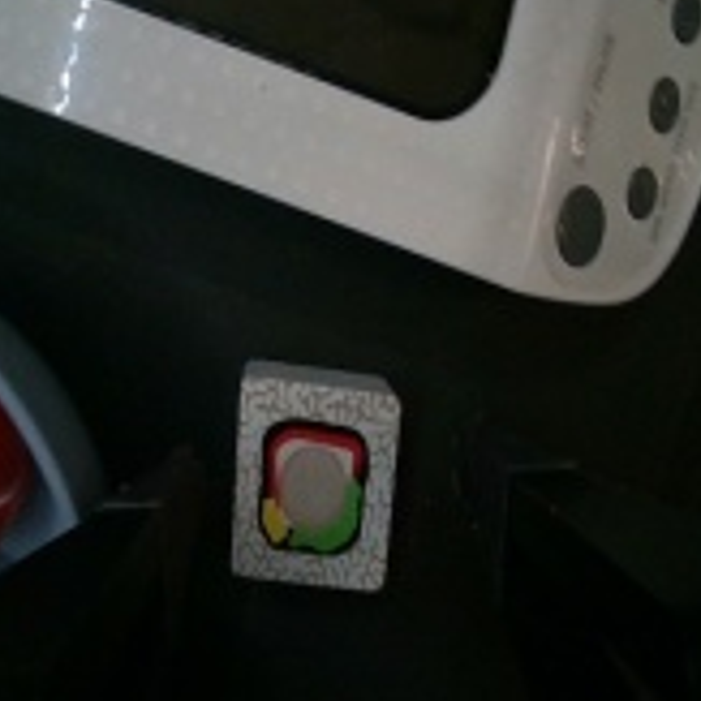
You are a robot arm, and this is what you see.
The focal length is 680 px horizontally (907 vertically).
depth at the black table seen at (105, 281): 6.6 inches
point (501, 230) distance from lens: 5.5 inches
farther one between point (354, 195) and point (298, 273): point (298, 273)
